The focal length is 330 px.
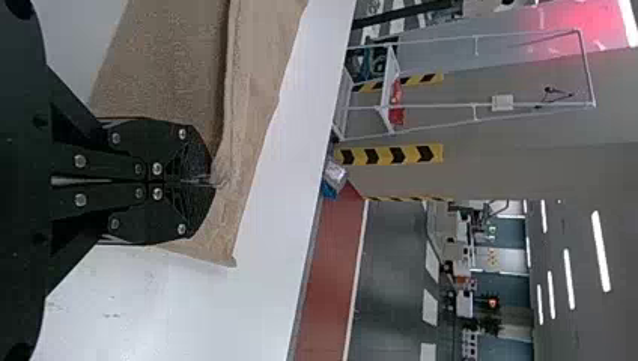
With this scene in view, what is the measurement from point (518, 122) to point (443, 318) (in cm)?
748.8

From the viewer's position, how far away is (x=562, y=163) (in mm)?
1988

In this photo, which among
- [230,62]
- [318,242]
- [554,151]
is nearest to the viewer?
[230,62]

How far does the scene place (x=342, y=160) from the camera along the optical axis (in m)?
2.498

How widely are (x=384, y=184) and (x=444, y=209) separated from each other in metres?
4.949

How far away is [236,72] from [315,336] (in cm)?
225.6

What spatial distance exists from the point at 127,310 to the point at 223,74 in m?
0.235

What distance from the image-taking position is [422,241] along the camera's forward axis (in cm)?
596.2

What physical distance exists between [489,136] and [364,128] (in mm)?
859

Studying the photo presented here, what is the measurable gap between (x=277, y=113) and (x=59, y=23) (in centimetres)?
25.6

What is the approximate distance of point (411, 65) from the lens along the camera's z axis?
8.439 ft

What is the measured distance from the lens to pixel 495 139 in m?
2.024

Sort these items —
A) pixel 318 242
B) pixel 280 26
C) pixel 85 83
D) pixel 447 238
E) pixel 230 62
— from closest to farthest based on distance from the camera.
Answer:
1. pixel 85 83
2. pixel 230 62
3. pixel 280 26
4. pixel 318 242
5. pixel 447 238

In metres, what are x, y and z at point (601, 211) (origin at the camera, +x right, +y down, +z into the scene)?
(4.349, 0.506, 5.077)

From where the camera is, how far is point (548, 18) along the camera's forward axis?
224.8 cm

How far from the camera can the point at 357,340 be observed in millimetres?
2980

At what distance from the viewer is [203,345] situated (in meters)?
0.330

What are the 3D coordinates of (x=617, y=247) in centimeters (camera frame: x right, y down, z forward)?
(407.0, 94.7, 449.0)

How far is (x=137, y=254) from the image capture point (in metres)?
0.269

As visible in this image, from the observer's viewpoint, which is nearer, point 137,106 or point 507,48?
point 137,106

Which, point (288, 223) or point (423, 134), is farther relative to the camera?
point (423, 134)

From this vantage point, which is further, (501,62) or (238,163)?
(501,62)

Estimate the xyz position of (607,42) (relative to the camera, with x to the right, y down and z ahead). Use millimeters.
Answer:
(1766, -850, 2023)
